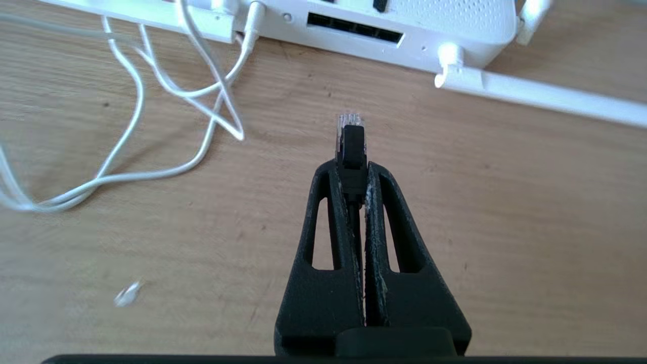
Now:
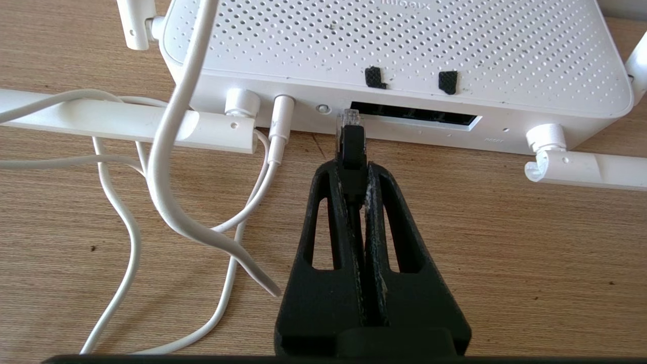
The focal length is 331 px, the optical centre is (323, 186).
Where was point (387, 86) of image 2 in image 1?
[335, 1]
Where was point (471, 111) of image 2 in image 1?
[398, 29]
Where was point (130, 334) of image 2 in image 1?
[135, 164]
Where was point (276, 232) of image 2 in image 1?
[246, 107]
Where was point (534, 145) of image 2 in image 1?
[442, 61]
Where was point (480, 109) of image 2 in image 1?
[404, 27]
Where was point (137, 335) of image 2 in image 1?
[140, 165]
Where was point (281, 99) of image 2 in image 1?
[255, 4]
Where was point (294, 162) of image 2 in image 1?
[263, 60]
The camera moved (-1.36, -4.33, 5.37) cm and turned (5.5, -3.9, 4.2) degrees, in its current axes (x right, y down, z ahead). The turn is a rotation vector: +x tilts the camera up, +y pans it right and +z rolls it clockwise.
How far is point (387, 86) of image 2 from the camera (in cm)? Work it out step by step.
Match in image 1: (335, 1)
Lens distortion: small
Corrected for the turn = (335, 1) rotated by (-5.5, 3.9, -4.2) degrees = (345, 39)
Parallax in y = 39 - 86 = -47 px
Pixels from centre = 39 - 186 = -147 px
Depth = (focal length · move down - pixels from centre · move ahead) / parallax = (331 · (-4.33) - (-147) · 5.37) / (-47) = (-1433.23 - (-789.39)) / (-47) = -643.84 / (-47) = 13.7 cm
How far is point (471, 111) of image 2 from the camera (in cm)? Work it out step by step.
Match in image 1: (398, 29)
Lens distortion: small
Corrected for the turn = (398, 29) rotated by (-5.5, 3.9, -4.2) degrees = (408, 58)
Parallax in x = 408 - 471 = -63 px
Pixels from centre = 408 - 323 = 85 px
Depth = (focal length · move right - pixels from centre · move ahead) / parallax = (331 · (-1.36) - 85 · 5.37) / (-63) = (-450.16 - 456.45) / (-63) = -906.61 / (-63) = 14.4 cm
